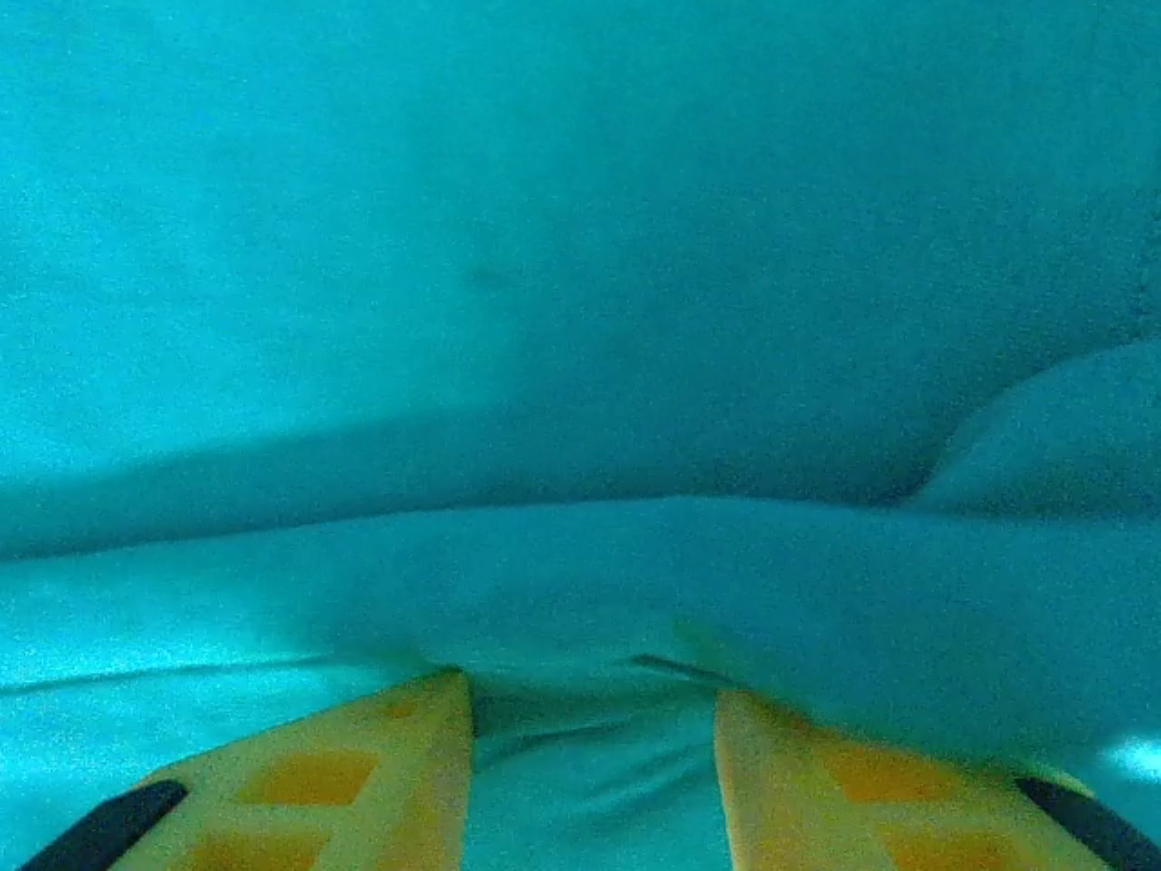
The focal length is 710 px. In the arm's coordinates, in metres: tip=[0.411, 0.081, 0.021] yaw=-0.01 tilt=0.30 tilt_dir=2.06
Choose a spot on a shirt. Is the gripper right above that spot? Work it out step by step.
Shirt: at (581, 271)
Going straight down, the gripper lands at: (593, 706)
Offset right in the image ≈ -0.002 m
Offset up in the image ≈ 0.056 m
Image right, in the arm's axes = (cos(yaw), sin(yaw)) = (cos(-0.01), sin(-0.01)) = (1.000, -0.010)
Image up, in the arm's axes = (-sin(yaw), cos(yaw)) = (0.010, 1.000)
Move = offset right × image right + offset up × image up = -0.002 × (1.000, -0.010) + 0.056 × (0.010, 1.000) = (-0.001, 0.056) m
Target = tip + move = (0.411, 0.081) + (-0.001, 0.056) = (0.410, 0.137) m
Length of the move = √((-0.001)² + 0.056²) = 0.056 m
Lined up (within 0.02 m)? 0.056 ≥ 0.02, so no
